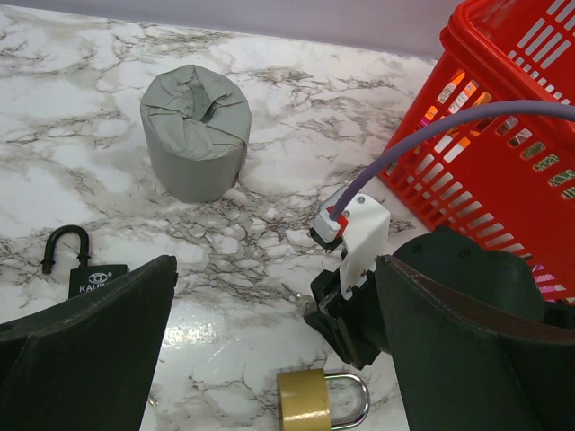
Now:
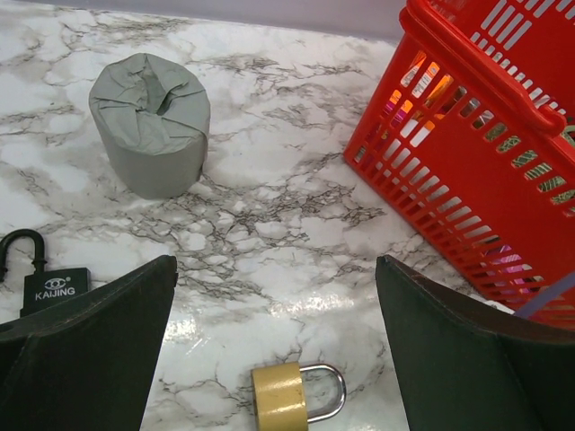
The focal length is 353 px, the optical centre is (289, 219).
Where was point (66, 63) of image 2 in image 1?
[115, 71]
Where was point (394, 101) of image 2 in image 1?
[430, 117]
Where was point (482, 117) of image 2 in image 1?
[518, 135]
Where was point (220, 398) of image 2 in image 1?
[246, 399]
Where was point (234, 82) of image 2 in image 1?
[271, 93]
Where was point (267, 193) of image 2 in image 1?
[298, 202]
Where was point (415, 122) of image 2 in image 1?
[450, 138]
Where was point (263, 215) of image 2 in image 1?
[294, 223]
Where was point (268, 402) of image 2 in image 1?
[292, 407]
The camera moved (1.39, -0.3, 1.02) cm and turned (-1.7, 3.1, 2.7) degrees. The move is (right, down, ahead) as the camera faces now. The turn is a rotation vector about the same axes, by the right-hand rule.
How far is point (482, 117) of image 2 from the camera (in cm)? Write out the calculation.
In image 1: (518, 135)
Lens distortion: small
Without the rotation = (518, 135) rotated by (1.7, -3.1, -2.7) degrees = (489, 117)
Shift in x = 489 - 482 = 7 px, too small to triangulate
Estimated depth ~ 31.2 cm
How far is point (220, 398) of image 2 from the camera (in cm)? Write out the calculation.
In image 1: (246, 399)
Lens distortion: small
Without the rotation = (246, 399) rotated by (1.7, -3.1, -2.7) degrees = (236, 390)
Shift in x = 236 - 220 = 16 px
Pixels from centre = 236 - 289 = -53 px
Depth = (focal length * move right - pixels from centre * move ahead) / shift = (353 * 1.39 - (-53) * 1.02) / 16 = (490.67 - (-54.06)) / 16 = 544.73 / 16 = 34.0 cm
